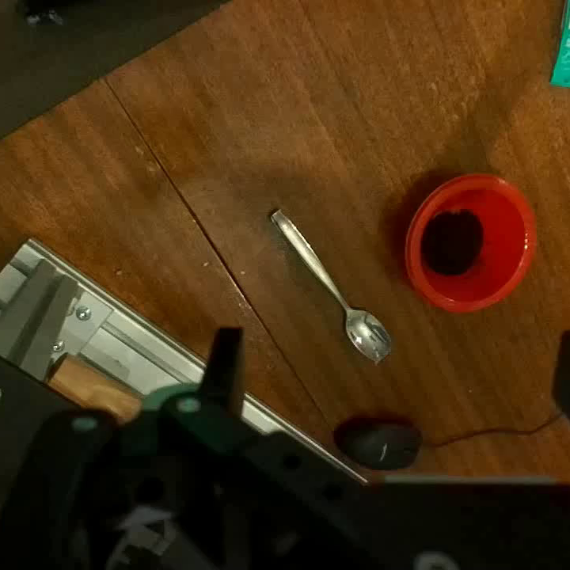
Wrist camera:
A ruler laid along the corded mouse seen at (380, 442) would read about 10.5 centimeters.
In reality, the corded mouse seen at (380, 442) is 6.0 centimeters wide.
